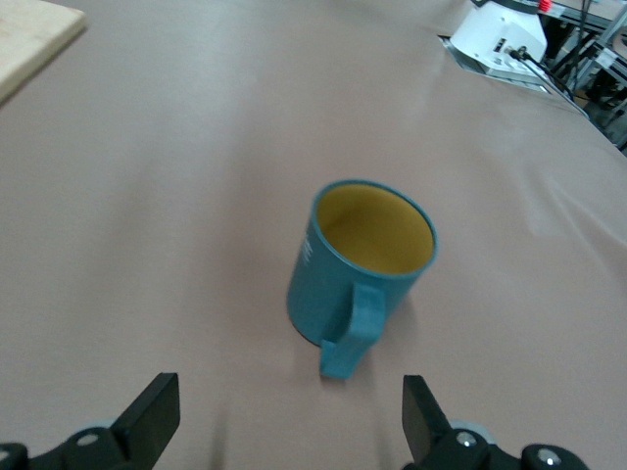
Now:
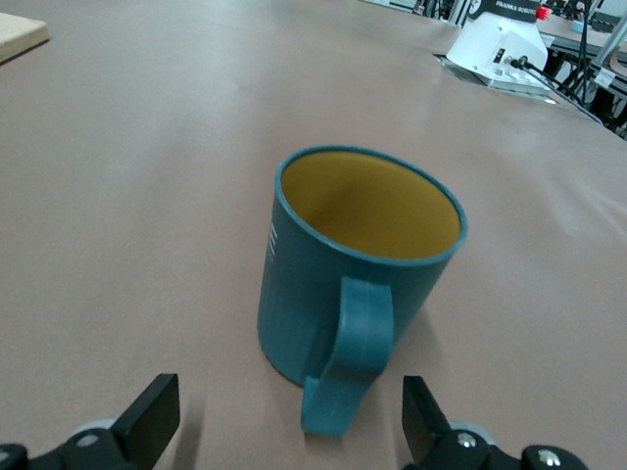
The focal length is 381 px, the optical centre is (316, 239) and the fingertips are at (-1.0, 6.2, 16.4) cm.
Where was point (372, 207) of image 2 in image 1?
[375, 222]
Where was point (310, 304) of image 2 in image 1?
[330, 296]
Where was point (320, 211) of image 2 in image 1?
[336, 224]
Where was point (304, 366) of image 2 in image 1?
[322, 333]
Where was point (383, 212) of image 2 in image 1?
[382, 227]
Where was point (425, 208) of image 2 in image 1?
[413, 227]
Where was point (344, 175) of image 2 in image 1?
[357, 200]
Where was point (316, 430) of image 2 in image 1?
[331, 374]
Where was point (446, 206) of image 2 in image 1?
[426, 229]
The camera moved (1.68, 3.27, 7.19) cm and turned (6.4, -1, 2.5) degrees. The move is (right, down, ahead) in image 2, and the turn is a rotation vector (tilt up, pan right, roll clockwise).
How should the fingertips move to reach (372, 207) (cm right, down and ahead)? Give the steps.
Match in image 1: (375, 222)
Lens distortion: small
Corrected for the turn = (375, 222) rotated by (-6.4, 1, -2.5) degrees = (382, 262)
Parallax in y = 262 - 207 = 55 px
Pixels from centre = 262 - 239 = 23 px
Depth = (focal length * move down - pixels from centre * move ahead) / parallax = (381 * 3.27 - 23 * 7.19) / 55 = (1245.87 - 165.37) / 55 = 1080.5 / 55 = 19.6 cm
Right of the camera = (x - centre x) * depth / focal length = (372 - 316) * 19.6 / 381 = 2.9 cm
Down from the camera = (y - centre y) * depth / focal length = (207 - 239) * 19.6 / 381 = -1.6 cm
Offset = (right, down, depth) - fingertips = (2.9, -1.6, 19.6) - (-1.0, 6.2, 16.4) = (3.9, -7.8, 3.2) cm
Would closing now pinch that exact spot? no
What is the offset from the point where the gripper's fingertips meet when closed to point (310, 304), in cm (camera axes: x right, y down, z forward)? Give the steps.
Match in image 1: (330, 296)
Lens distortion: small
Corrected for the turn = (330, 296) rotated by (-6.4, 1, -2.5) degrees = (341, 340)
Parallax in y = 340 - 304 = 36 px
Pixels from centre = 340 - 239 = 101 px
Depth = (focal length * move down - pixels from centre * move ahead) / parallax = (381 * 3.27 - 101 * 7.19) / 36 = (1245.87 - 726.19) / 36 = 519.68 / 36 = 14.4 cm
Right of the camera = (x - centre x) * depth / focal length = (310 - 316) * 14.4 / 381 = -0.2 cm
Down from the camera = (y - centre y) * depth / focal length = (304 - 239) * 14.4 / 381 = 2.5 cm
Offset = (right, down, depth) - fingertips = (-0.2, 2.5, 14.4) - (-1.0, 6.2, 16.4) = (0.8, -3.7, -2.0) cm
Would closing now pinch that exact spot? no
